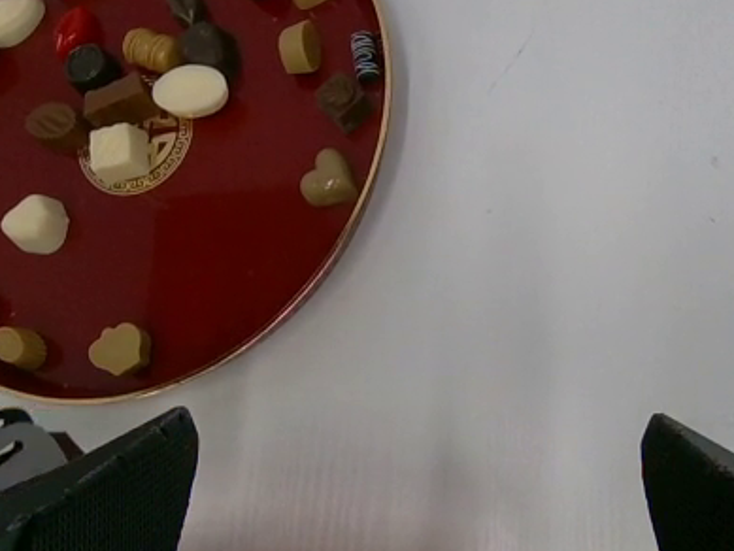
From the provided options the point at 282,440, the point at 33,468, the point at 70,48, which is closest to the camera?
the point at 33,468

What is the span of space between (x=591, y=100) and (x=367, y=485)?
0.702 ft

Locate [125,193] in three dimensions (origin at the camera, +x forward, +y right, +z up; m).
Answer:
(0.415, -0.129, 0.043)

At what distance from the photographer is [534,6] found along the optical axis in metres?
0.382

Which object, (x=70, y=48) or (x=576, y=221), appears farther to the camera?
(x=70, y=48)

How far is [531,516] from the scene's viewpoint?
0.314 m

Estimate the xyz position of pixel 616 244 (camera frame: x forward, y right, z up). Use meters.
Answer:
(0.337, 0.116, 0.014)

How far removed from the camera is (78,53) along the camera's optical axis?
432 mm

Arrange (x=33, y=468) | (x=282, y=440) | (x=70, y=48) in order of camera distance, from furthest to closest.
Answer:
(x=70, y=48), (x=282, y=440), (x=33, y=468)

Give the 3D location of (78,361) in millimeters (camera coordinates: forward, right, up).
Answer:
(395, -150, -45)

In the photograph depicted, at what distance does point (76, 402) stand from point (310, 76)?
7.98 inches

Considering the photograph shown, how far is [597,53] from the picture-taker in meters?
0.365

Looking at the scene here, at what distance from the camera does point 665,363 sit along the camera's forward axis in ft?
1.038

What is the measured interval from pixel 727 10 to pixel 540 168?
0.386ft

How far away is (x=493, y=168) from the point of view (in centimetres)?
36.4

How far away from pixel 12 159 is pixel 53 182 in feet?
0.109

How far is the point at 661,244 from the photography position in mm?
331

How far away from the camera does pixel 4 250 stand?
1.406 feet

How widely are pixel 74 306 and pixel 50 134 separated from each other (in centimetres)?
9.5

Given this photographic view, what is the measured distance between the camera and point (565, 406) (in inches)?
12.72

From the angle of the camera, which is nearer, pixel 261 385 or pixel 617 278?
pixel 617 278

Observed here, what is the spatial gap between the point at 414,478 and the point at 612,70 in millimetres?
218

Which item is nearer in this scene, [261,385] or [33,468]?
[33,468]
